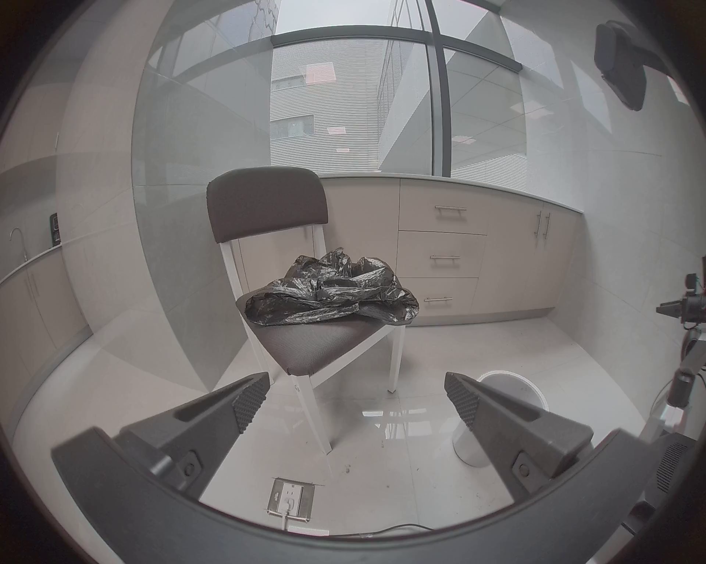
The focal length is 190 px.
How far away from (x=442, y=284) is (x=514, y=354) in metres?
0.558

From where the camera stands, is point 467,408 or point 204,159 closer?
point 467,408

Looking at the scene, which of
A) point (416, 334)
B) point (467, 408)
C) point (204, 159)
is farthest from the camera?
point (416, 334)

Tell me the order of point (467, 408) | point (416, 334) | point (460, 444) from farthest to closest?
point (416, 334), point (460, 444), point (467, 408)

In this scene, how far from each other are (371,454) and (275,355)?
0.472 m

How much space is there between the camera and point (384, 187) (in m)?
0.726

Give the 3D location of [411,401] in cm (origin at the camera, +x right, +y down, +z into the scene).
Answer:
(22.5, 45.4, 63.7)

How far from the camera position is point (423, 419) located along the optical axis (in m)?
0.559

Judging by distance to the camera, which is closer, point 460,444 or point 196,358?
point 460,444

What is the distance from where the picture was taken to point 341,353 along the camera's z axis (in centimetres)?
32.8

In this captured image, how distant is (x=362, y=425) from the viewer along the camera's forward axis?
0.558 meters

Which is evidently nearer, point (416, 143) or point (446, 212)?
point (446, 212)

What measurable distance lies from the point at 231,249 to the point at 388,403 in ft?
2.454

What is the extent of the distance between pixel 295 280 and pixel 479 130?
5.198 feet

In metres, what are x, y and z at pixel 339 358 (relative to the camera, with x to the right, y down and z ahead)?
(-0.024, 0.137, 0.330)

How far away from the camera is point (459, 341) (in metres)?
0.926

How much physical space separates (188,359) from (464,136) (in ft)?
6.376

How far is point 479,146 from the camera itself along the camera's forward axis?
1.011 metres

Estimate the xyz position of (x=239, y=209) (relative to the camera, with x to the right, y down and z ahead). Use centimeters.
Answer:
(-30.5, -19.9, 44.8)

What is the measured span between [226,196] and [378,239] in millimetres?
601

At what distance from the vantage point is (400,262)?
2.811 ft

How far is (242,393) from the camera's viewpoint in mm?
68

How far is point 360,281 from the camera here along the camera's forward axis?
1.430 feet
